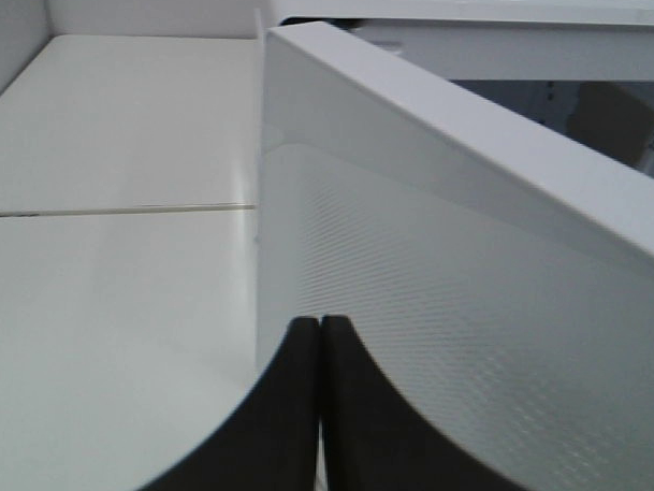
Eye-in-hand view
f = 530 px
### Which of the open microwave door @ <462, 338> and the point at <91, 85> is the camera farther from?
The point at <91, 85>

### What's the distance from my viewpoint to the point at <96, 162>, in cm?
Roughly 60 cm

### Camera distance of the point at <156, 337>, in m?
Roughly 0.41 m

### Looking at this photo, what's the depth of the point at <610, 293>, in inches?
Roughly 5 in

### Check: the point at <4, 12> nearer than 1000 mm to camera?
Yep

